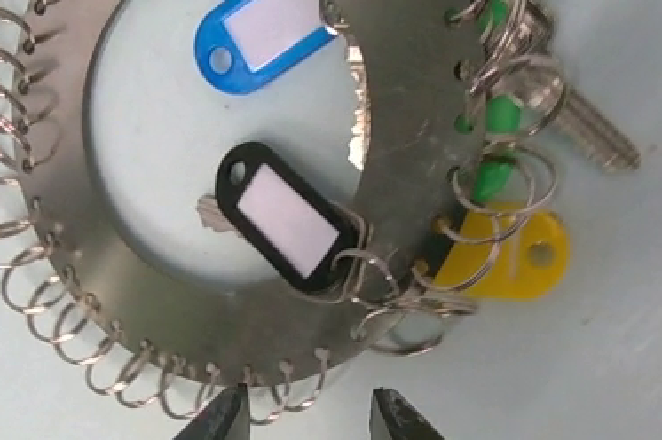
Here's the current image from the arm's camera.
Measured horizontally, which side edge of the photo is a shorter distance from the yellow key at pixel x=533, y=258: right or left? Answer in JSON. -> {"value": "right"}
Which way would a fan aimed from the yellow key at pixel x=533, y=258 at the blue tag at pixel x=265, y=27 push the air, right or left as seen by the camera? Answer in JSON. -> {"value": "left"}
